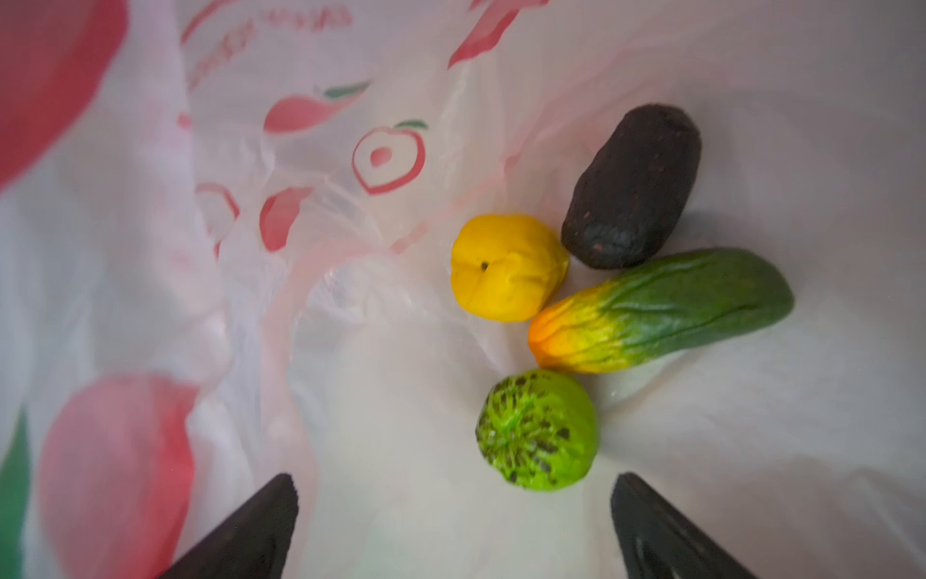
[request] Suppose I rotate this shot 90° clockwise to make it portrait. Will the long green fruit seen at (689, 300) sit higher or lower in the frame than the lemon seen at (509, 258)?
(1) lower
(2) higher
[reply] 1
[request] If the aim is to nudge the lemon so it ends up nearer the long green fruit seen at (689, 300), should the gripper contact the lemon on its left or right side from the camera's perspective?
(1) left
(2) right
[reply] 1
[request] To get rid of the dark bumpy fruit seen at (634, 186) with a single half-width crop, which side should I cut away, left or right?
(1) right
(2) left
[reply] 1
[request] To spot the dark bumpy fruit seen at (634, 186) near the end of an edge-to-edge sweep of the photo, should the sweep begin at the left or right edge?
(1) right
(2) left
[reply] 2
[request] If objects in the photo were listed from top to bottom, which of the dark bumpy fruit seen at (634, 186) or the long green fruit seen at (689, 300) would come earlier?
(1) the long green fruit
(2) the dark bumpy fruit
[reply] 2
